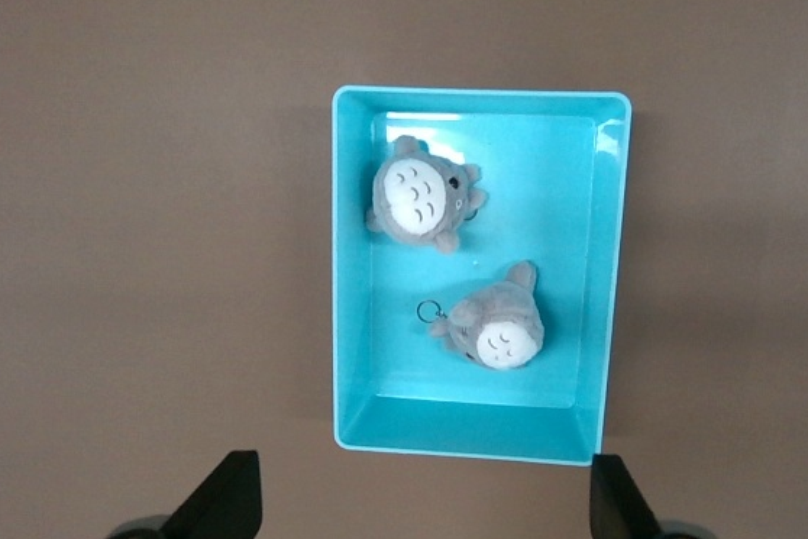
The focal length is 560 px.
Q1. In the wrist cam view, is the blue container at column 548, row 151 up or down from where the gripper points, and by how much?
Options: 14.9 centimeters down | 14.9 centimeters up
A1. 14.9 centimeters up

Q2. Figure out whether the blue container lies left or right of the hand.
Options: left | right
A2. right

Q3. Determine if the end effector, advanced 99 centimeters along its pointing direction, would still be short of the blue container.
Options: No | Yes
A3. No

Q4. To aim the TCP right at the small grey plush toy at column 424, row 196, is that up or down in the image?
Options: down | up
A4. up

